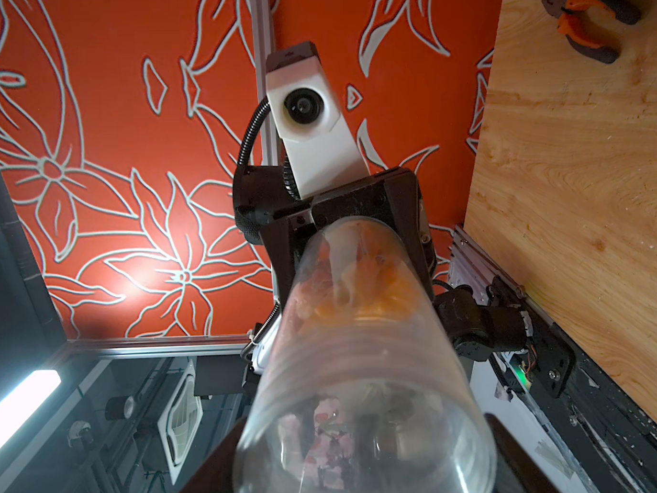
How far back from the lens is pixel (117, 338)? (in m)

0.847

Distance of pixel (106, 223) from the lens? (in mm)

735

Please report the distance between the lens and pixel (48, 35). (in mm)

607

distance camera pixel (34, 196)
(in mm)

715

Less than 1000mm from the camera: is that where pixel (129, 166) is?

yes

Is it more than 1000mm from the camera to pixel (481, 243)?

no

